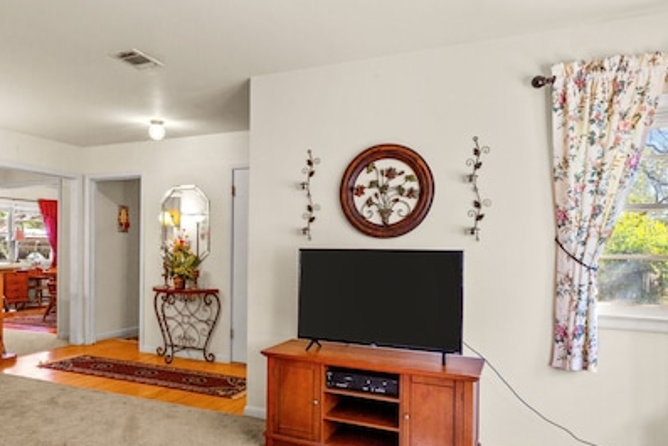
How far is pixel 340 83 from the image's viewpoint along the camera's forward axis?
3.45m

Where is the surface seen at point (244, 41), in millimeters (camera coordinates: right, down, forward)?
(-553, -1084, 3069)

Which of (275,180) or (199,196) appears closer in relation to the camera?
(275,180)

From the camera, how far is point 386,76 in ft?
11.0

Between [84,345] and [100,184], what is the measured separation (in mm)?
2014

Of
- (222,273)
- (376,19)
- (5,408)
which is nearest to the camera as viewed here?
(376,19)

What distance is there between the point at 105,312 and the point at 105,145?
2.08 meters

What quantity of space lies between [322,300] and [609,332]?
156cm

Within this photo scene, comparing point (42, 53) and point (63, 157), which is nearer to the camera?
point (42, 53)

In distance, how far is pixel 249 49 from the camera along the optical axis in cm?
320

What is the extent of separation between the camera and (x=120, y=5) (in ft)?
8.37

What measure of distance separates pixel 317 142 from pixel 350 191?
1.38 ft

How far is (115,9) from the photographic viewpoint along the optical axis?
102 inches

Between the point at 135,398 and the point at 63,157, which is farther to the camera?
the point at 63,157

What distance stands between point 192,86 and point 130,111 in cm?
98

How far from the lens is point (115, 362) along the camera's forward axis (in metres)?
4.89

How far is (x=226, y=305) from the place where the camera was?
5.20m

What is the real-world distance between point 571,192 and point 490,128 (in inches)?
22.7

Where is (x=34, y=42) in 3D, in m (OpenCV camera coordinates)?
(-1.81, -1.08, 2.92)

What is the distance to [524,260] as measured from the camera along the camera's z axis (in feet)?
9.90

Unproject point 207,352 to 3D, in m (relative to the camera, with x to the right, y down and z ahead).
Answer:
(-1.38, 1.40, 5.22)

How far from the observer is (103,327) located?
6008 millimetres

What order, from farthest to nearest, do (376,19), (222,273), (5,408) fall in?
(222,273), (5,408), (376,19)
